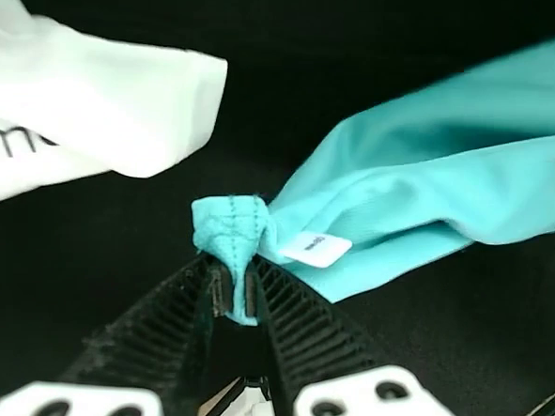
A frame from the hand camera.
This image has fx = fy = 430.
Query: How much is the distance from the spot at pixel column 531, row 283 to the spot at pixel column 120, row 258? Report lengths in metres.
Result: approx 0.220 metres
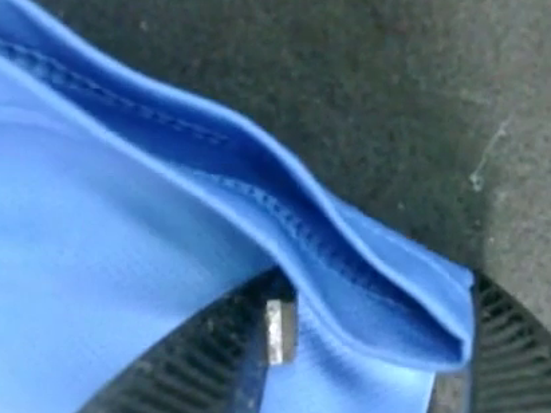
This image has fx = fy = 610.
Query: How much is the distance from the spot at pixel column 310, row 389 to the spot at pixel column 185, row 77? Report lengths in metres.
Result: approx 0.072 metres
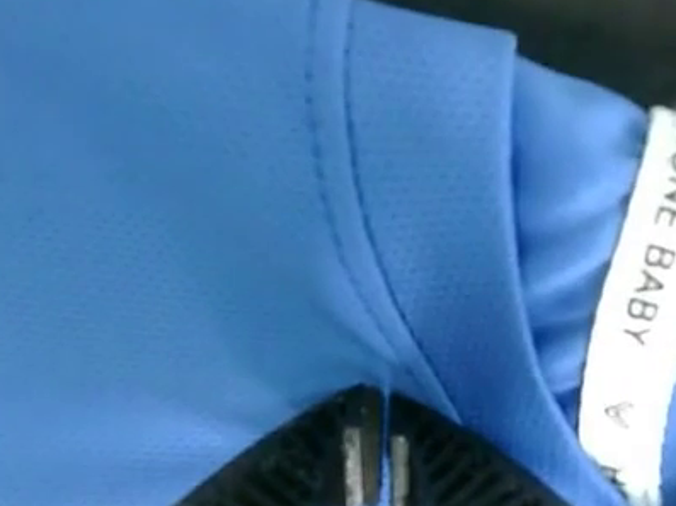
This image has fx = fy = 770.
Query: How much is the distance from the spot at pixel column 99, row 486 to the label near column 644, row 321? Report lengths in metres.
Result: approx 0.091 metres
